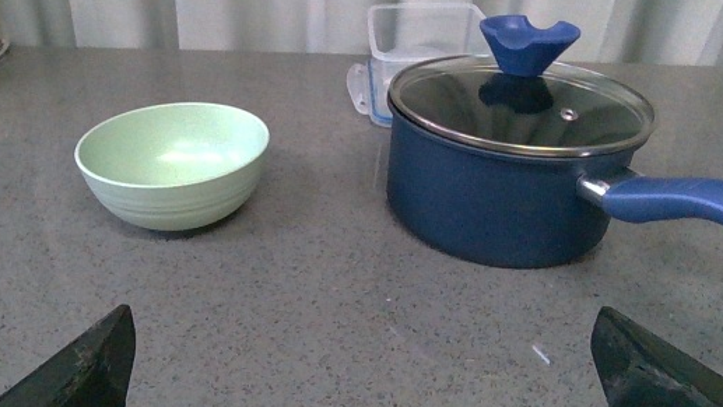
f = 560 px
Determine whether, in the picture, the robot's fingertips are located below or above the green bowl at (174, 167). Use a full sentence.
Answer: The robot's fingertips appear below the green bowl at (174, 167) in the picture.
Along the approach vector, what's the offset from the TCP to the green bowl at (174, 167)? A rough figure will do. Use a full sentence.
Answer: The axial distance from the jaws to the green bowl at (174, 167) is 13 in.
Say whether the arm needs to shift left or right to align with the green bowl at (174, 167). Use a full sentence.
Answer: Relative to my fingers, the green bowl at (174, 167) is on my left.
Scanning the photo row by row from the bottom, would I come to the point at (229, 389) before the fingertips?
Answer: Yes.
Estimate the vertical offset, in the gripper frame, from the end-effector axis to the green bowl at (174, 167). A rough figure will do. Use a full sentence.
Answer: The TCP, moving up or down in the end effector's frame to center on the green bowl at (174, 167), needs to go 5 in down.
